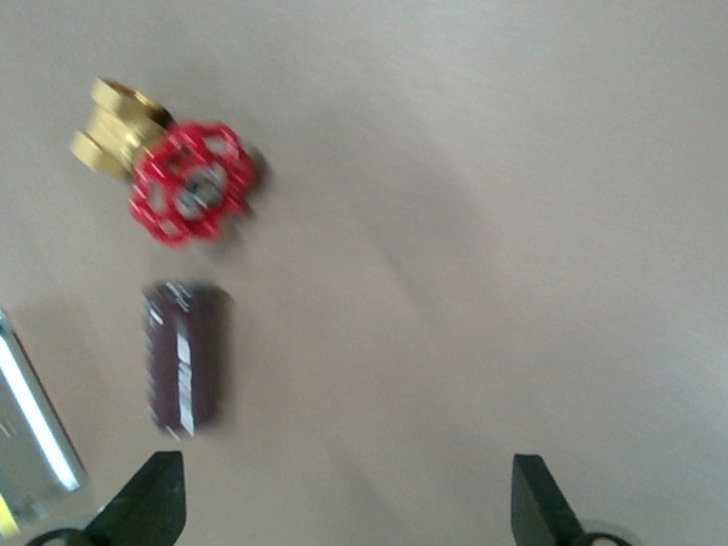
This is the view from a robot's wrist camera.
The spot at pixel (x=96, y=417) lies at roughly 28 cm from the camera.
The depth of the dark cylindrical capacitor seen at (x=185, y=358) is 24 cm.
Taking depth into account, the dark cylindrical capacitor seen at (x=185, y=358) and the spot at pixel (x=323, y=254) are 7 cm apart.
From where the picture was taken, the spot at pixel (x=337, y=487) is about 25 cm away.
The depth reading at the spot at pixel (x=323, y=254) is 24 cm.
